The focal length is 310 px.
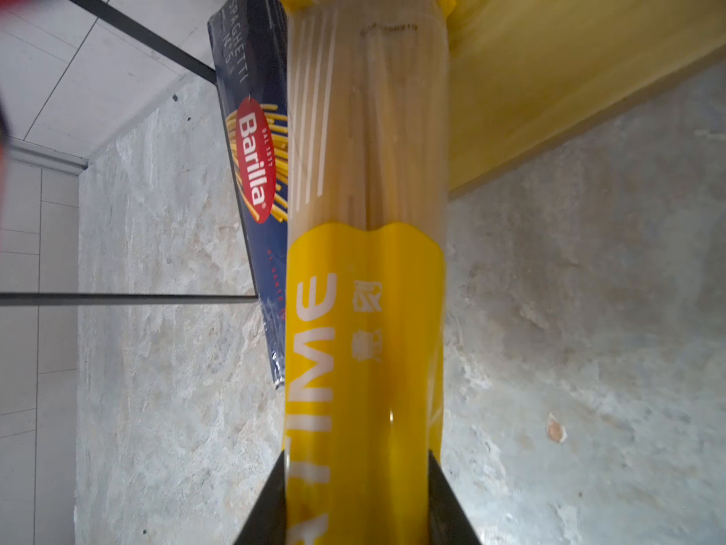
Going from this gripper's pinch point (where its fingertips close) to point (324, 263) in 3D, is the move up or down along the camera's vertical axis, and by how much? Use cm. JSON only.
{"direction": "up", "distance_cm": 5.8}

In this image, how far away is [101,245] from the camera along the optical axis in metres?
0.55

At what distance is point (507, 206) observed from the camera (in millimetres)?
164

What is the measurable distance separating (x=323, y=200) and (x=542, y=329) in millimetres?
123

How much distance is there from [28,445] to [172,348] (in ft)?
1.64

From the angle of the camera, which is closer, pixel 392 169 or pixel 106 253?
pixel 392 169

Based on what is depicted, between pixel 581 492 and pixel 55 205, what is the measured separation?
910mm

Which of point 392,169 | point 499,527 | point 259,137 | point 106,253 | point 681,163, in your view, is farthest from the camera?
point 106,253

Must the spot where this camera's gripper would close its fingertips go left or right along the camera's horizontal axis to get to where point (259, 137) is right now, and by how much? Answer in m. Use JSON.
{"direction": "left", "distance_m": 0.068}

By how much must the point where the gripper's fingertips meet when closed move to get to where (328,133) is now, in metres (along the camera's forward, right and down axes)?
(0.012, -0.014, -0.098)

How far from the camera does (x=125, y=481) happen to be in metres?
0.44

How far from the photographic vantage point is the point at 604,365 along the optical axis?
134 mm

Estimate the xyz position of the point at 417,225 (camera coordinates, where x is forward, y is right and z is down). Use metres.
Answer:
(0.095, 0.017, -0.013)

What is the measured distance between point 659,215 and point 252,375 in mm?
297

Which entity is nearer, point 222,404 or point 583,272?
point 583,272

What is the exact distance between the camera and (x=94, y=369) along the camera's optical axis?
540mm

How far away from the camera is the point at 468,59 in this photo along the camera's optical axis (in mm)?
167

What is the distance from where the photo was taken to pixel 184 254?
373 mm

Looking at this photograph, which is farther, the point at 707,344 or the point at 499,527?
the point at 499,527

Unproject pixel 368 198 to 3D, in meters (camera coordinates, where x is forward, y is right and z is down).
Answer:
(0.099, 0.002, -0.022)

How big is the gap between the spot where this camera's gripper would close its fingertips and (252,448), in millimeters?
232

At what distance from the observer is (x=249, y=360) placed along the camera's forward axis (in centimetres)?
28.7

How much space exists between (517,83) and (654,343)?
12.6 cm

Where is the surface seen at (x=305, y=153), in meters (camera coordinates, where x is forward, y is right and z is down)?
(0.106, -0.020, -0.037)

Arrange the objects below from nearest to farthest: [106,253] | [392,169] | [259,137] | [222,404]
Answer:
[392,169] < [259,137] < [222,404] < [106,253]

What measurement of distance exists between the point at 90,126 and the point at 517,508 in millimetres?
720

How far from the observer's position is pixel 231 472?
29.4 cm
